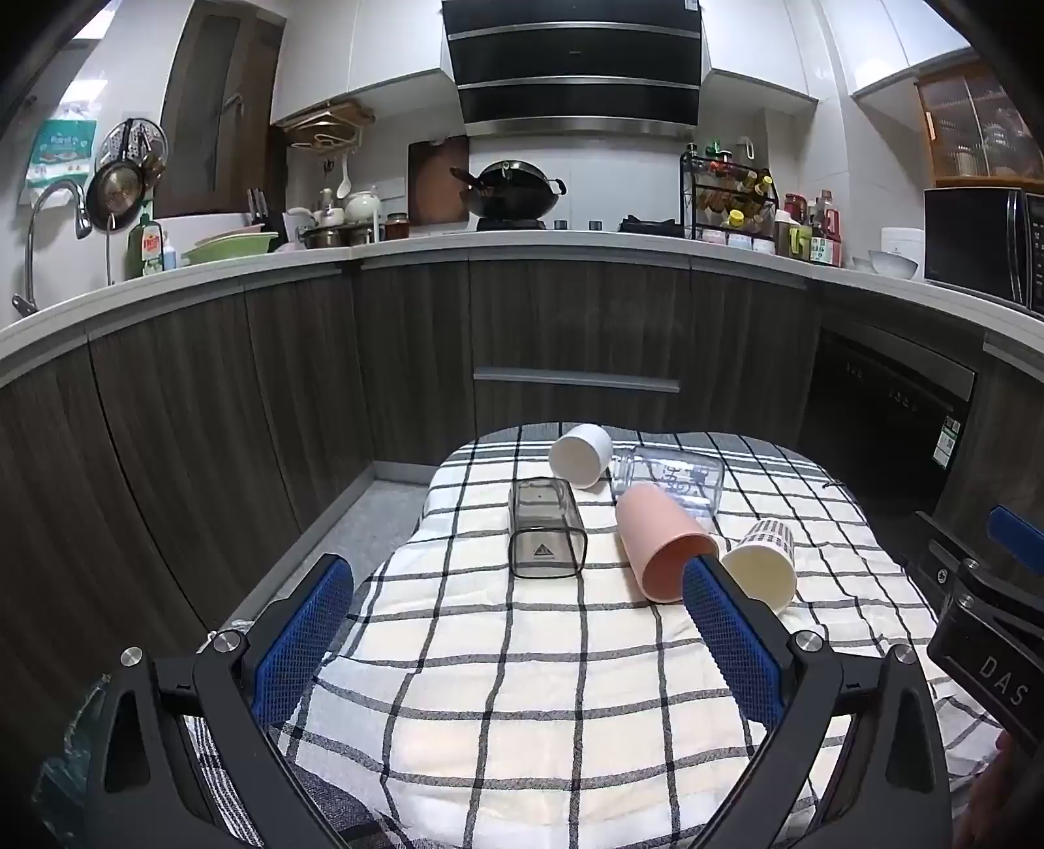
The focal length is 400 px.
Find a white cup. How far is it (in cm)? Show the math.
Position in the image: (581, 454)
Edge pixels: (560, 477), (606, 431)
Size in the image = √((606 − 560)² + (477 − 431)²) = 65 px
Physical size ≈ 8.0 cm
Distance from the camera = focal length × physical size / size in the image = 400 × 8.0 / 65 = 49.2 cm
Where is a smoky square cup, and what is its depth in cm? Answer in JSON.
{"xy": [545, 529], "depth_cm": 40.8}
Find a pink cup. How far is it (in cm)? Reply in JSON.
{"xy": [660, 546], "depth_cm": 29.1}
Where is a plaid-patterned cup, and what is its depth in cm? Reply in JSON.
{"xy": [764, 565], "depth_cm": 26.9}
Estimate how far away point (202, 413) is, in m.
0.616
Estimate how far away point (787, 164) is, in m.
0.985
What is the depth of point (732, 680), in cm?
7.1
